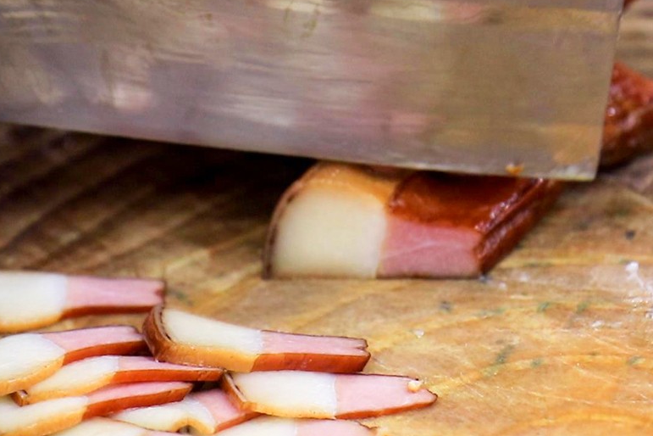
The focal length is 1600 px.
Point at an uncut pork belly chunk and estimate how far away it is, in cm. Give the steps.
Pixel: (401, 222)
Opposite edges: (268, 231), (551, 204)
Apparent size = √((551 - 268)² + (231 - 204)²) = 284 px
Actual size ≈ 7.0 cm
Distance from the camera = focal length · actual size / apparent size = 1600 · 7.0 / 284 = 39.4 cm
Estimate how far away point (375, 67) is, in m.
0.382
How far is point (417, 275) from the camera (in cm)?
39.3
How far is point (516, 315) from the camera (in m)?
0.374
